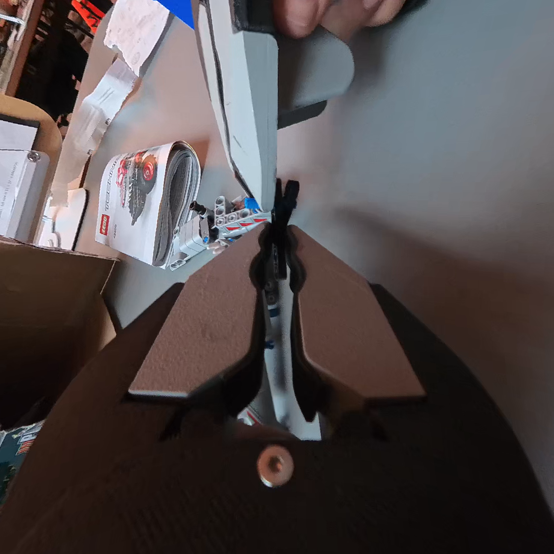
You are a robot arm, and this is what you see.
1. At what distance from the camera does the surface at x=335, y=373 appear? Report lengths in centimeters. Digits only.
7.0
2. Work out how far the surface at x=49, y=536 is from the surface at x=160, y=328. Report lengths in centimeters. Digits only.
4.2
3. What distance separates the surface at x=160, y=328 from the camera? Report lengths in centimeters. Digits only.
8.1
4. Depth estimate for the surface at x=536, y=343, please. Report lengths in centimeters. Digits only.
10.6
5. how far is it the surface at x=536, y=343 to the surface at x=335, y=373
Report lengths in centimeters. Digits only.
8.4
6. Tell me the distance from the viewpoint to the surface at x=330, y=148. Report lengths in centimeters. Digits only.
17.3
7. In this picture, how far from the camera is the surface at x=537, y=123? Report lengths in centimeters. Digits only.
11.3
